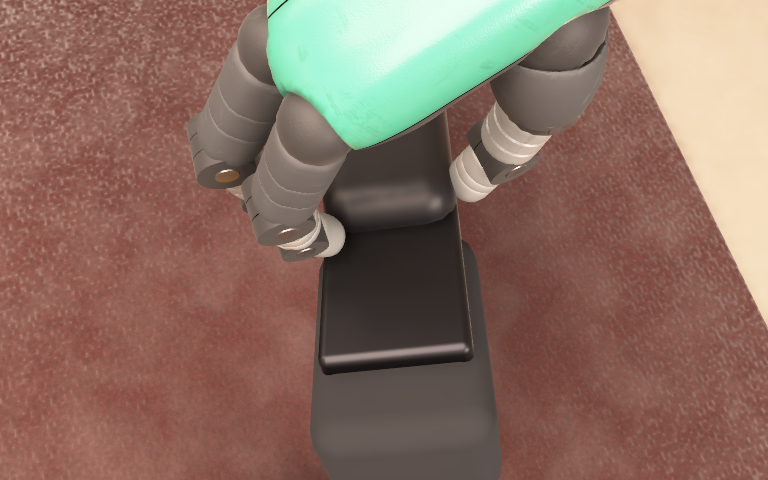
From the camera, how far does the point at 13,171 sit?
0.525 meters

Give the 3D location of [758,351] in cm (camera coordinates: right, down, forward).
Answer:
(27.7, 8.2, 52.1)

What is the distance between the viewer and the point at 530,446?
19.04 inches

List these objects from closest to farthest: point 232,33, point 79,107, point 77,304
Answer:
point 77,304 → point 79,107 → point 232,33

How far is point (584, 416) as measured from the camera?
1.621 feet

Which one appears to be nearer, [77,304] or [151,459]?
[151,459]

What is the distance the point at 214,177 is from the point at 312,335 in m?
0.261

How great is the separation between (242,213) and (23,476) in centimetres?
22.5

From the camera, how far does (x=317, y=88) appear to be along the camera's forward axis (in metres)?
0.187

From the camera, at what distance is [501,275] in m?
0.527

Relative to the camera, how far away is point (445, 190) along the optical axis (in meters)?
0.302

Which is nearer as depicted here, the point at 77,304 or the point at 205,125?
the point at 205,125

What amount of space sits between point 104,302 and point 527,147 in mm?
349

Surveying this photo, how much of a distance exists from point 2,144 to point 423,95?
1.505 feet

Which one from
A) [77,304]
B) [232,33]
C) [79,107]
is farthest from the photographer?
[232,33]

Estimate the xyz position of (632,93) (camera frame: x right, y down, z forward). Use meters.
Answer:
(0.210, -0.124, 0.595)

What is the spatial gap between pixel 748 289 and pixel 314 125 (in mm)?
463

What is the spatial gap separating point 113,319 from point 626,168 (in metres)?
0.408

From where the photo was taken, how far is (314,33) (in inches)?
7.38

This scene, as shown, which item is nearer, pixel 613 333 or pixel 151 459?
pixel 151 459

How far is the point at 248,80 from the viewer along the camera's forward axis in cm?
21.1

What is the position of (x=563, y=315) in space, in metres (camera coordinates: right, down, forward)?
(0.132, 0.056, 0.519)

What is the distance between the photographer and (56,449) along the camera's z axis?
45.9cm
